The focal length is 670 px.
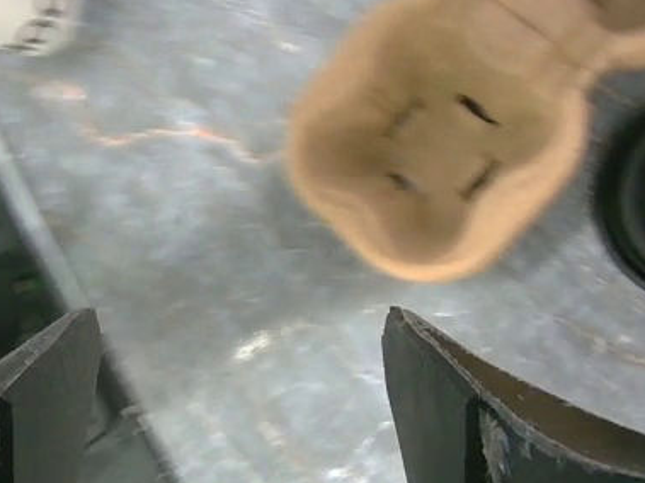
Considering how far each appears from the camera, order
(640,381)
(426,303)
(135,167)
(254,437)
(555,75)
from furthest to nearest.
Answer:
(135,167), (254,437), (426,303), (640,381), (555,75)

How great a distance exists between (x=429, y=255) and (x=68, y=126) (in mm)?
253

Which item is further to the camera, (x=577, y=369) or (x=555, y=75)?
(x=577, y=369)

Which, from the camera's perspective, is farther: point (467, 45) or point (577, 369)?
point (577, 369)

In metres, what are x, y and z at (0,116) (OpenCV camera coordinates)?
(-0.215, -0.084, 0.424)

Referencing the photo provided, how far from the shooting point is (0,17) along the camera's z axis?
13.92 inches

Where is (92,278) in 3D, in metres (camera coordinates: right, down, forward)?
(-0.139, 0.022, 0.391)

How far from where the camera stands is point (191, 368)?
0.364 m

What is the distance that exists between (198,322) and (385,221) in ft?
0.453

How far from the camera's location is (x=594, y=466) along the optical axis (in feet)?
0.222

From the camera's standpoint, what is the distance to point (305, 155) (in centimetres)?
28.5

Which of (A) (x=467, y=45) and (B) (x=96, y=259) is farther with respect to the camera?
(B) (x=96, y=259)

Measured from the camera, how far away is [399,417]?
0.140m

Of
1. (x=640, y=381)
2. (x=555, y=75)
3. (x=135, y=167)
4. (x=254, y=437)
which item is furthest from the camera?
(x=135, y=167)

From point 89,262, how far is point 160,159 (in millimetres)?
79

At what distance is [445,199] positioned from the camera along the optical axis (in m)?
0.302

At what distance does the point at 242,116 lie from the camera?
0.359 m

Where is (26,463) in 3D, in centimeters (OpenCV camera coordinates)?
(-4.5, 3.4, 9.6)

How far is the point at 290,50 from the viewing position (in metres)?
0.350

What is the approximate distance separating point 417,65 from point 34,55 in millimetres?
253

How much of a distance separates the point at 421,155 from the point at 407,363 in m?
0.187

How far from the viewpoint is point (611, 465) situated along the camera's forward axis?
6.9cm

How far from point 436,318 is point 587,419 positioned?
0.752 ft
